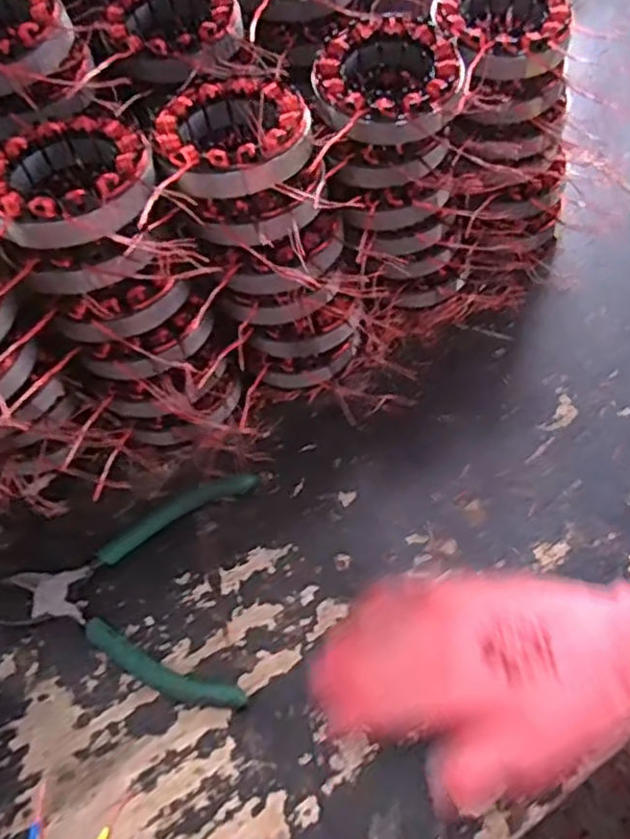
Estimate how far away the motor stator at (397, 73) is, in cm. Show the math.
Edges: (310, 81), (465, 81)
Actual size ≈ 9.3 cm
Size in the image = 465 - 310 = 155 px
Focal length ≈ 700 px
Distance = focal length * actual size / size in the image = 700 * 9.3 / 155 = 42.0 cm
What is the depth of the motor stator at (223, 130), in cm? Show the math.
Edges: (152, 137), (313, 137)
Actual size ≈ 9.0 cm
Size in the image = 313 - 152 = 161 px
Distance = focal length * actual size / size in the image = 700 * 9.0 / 161 = 39.1 cm
